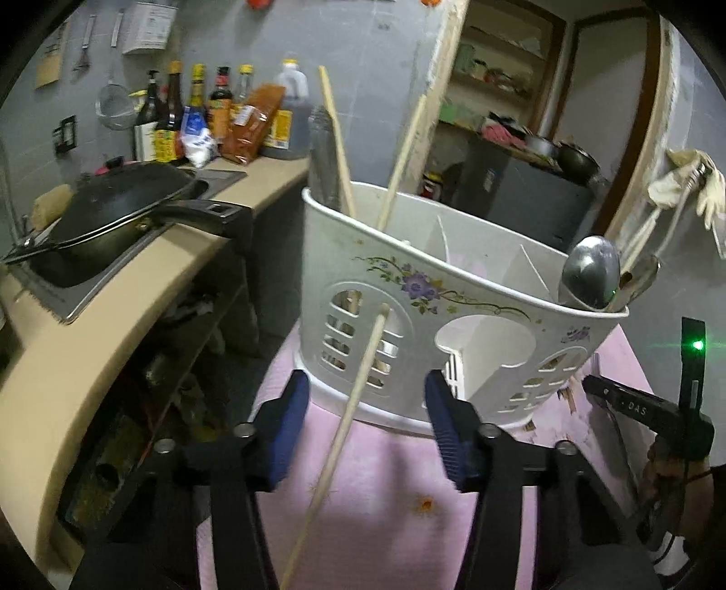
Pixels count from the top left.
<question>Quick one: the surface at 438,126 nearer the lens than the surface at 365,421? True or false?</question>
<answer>False</answer>
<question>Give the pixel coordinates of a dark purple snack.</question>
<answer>No dark purple snack in this image</answer>
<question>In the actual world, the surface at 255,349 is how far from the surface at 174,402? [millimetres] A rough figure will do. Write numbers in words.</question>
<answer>Four hundred forty-one millimetres</answer>
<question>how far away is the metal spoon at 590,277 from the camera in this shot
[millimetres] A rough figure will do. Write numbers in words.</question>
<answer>Ninety-five millimetres</answer>
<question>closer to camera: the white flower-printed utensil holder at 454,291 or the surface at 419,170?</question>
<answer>The white flower-printed utensil holder at 454,291</answer>
